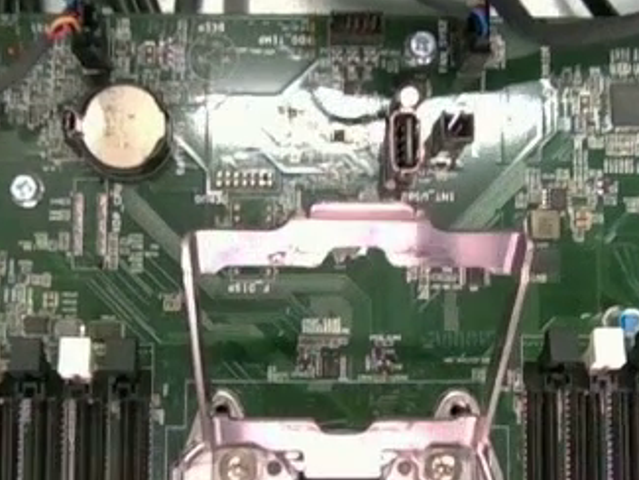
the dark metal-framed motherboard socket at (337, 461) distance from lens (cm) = 17.3
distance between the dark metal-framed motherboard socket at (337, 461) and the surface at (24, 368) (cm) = 7.1
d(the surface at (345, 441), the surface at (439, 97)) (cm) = 8.6
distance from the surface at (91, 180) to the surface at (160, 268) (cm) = 2.7
